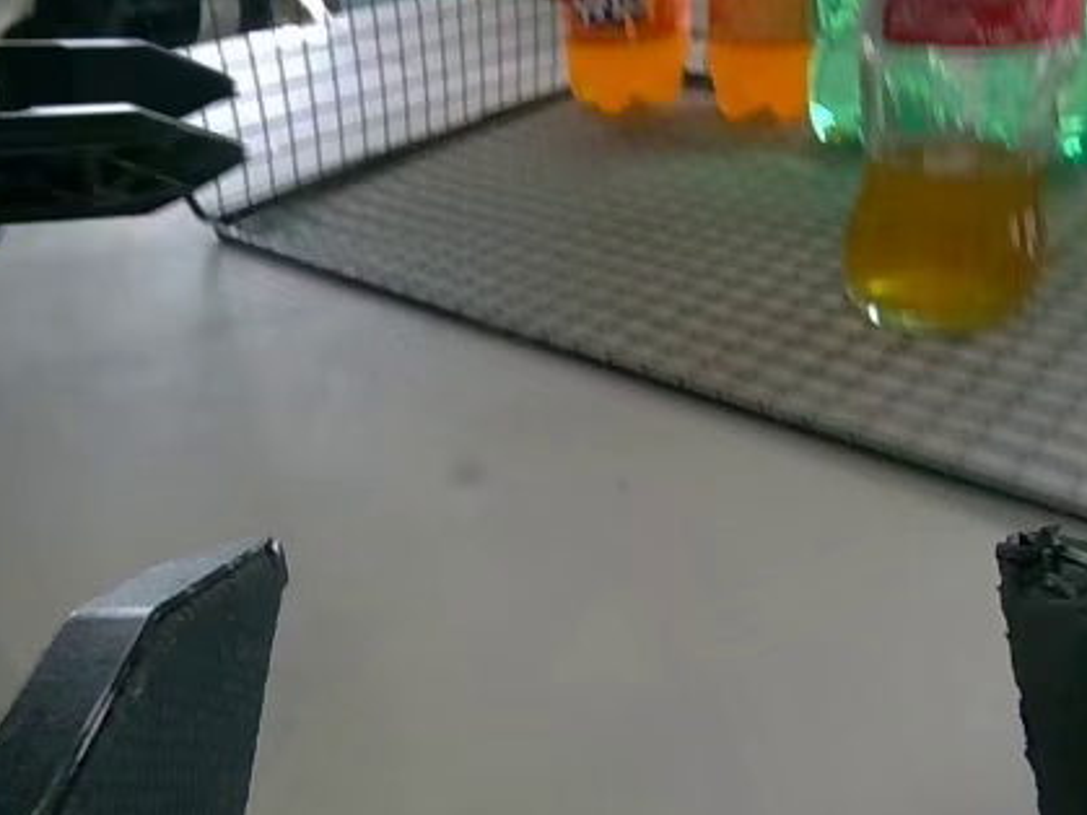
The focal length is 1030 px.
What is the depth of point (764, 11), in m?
0.422
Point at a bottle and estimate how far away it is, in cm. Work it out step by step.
Pixel: (974, 27)
Opposite edges: (864, 79), (1053, 95)
Size in pixels = sqrt((1053 - 864)^2 + (95 - 79)^2) = 190 px
Real size: about 4.6 cm
Depth = focal length * real size / size in pixels = 1030 * 4.6 / 190 = 24.9 cm
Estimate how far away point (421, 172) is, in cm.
45.1
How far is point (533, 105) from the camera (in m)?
0.517
